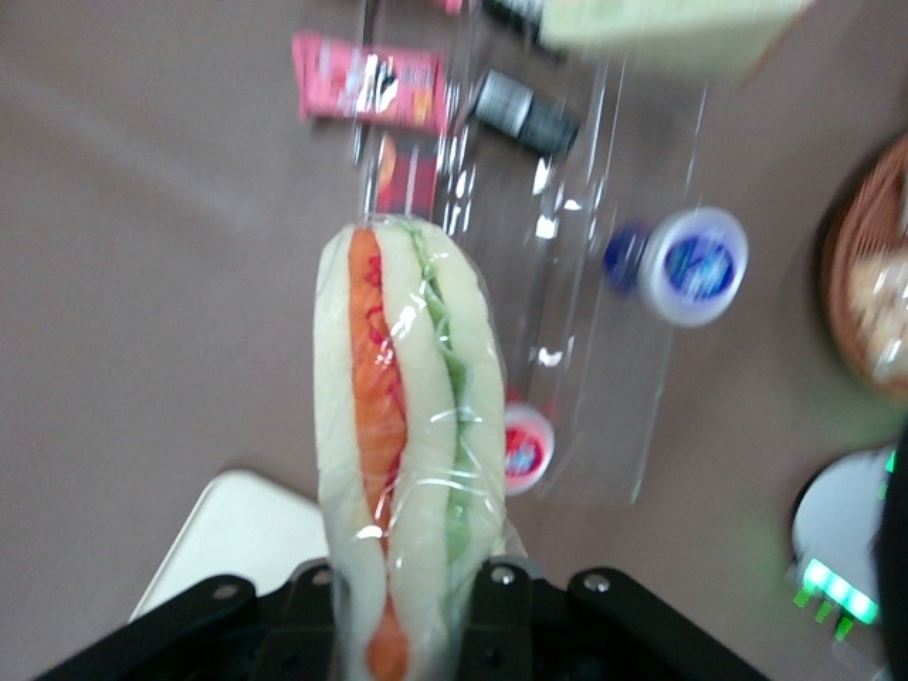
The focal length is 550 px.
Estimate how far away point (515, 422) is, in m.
0.373
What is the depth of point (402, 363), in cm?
13.0
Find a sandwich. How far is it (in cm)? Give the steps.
Pixel: (407, 368)
Opposite edges: (319, 451), (504, 446)
Span in pixels = √((504 − 319)² + (451 − 446)²) = 185 px
Real span ≈ 4.3 cm
Depth = focal length × real span ÷ span in pixels = 550 × 4.3 ÷ 185 = 12.8 cm
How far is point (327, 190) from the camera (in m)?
0.490
